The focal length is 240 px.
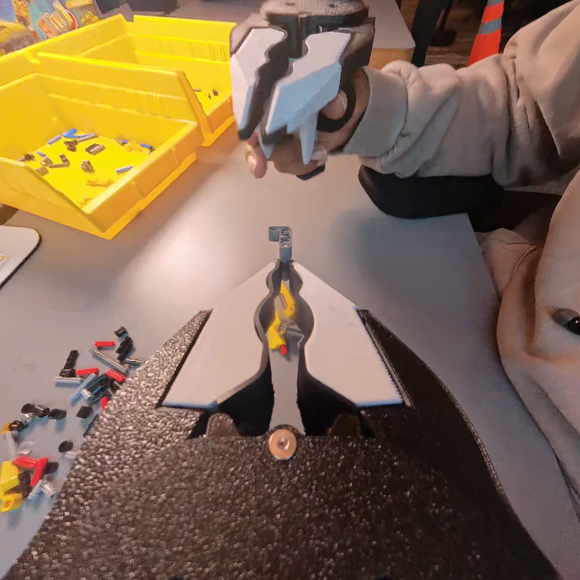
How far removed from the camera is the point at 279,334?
0.720 feet

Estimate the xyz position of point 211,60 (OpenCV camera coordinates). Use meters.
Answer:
(-0.149, -0.437, 0.463)

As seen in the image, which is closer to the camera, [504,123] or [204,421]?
[204,421]

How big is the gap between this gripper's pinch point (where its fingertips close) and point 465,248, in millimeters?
235

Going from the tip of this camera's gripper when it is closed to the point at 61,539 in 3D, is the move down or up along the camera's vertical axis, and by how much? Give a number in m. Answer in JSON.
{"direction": "down", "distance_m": 0.058}

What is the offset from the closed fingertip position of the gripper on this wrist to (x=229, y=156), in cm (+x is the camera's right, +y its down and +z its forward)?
(-9.5, -19.6, 23.1)

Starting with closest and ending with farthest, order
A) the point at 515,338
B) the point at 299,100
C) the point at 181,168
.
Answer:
the point at 299,100, the point at 515,338, the point at 181,168

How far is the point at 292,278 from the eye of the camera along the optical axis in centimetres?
12.8

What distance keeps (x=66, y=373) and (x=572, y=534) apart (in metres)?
0.374

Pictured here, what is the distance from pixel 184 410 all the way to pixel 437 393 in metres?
0.068

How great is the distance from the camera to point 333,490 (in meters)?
0.045

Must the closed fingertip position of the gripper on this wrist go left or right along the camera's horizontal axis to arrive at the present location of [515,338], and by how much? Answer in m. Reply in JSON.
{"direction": "right", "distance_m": 0.181}

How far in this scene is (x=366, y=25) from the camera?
0.516 ft

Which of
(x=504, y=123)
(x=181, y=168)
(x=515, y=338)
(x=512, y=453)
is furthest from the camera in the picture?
(x=181, y=168)

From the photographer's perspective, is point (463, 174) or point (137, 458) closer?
point (137, 458)

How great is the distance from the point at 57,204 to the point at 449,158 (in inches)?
16.47

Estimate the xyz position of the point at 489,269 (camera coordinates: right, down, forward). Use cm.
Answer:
(21.5, -2.2, 26.3)

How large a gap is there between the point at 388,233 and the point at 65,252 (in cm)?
37.9

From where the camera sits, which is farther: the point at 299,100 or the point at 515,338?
the point at 515,338

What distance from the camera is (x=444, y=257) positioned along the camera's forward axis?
0.879 ft

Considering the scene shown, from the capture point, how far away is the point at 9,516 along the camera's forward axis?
16.1 centimetres

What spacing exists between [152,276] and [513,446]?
346mm

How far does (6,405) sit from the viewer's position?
0.647 feet

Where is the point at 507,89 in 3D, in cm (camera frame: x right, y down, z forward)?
(22.0, -20.3, 24.6)

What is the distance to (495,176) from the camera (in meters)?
0.293

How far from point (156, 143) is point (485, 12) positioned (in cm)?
233.8

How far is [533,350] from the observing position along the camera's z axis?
0.178 metres
